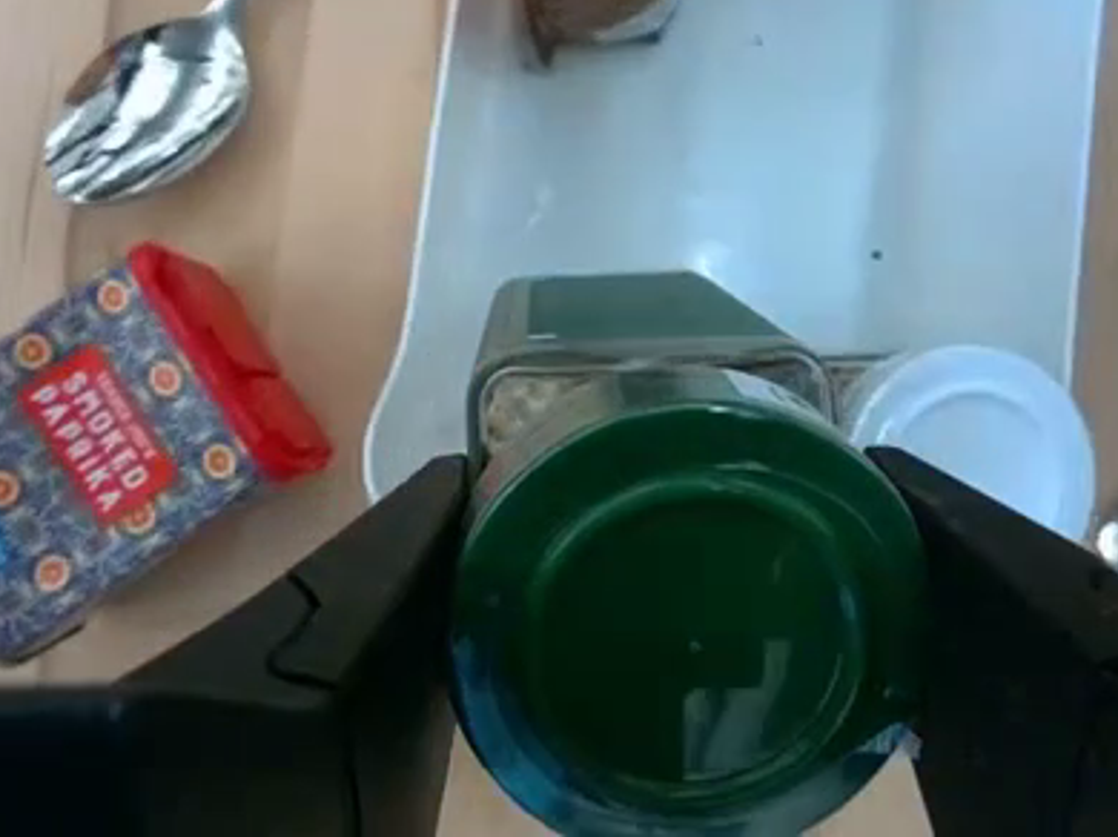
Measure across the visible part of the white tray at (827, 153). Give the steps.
Real span ≈ 19.0 cm
Edge pixels: (431, 150), (1087, 150)
Span in pixels = 1087 − 431 = 656 px
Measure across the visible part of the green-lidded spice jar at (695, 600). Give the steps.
Real span ≈ 4.2 cm
Edge pixels: (457, 600), (921, 600)
Span in pixels = 921 − 457 = 464 px
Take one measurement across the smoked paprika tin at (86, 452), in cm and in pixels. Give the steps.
Real span ≈ 6.1 cm
Edge pixels: (12, 336), (156, 560)
Span in pixels = √((156 − 12)² + (560 − 336)²) = 266 px
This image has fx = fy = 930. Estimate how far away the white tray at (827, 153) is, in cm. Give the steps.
Distance = focal length × real span / span in pixels = 930 × 19.0 / 656 = 26.9 cm
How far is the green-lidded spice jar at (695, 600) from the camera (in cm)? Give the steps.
Distance = focal length × real span / span in pixels = 930 × 4.2 / 464 = 8.4 cm
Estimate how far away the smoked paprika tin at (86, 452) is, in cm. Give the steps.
Distance = focal length × real span / span in pixels = 930 × 6.1 / 266 = 21.3 cm
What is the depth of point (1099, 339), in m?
0.270
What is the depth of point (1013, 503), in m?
0.152
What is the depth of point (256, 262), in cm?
25.7
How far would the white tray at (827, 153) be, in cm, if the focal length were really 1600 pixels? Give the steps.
Distance = focal length × real span / span in pixels = 1600 × 19.0 / 656 = 46.3 cm
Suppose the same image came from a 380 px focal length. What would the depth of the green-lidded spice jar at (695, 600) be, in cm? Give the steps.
Distance = focal length × real span / span in pixels = 380 × 4.2 / 464 = 3.4 cm
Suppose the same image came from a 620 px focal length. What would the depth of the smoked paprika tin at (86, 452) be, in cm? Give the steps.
Distance = focal length × real span / span in pixels = 620 × 6.1 / 266 = 14.2 cm
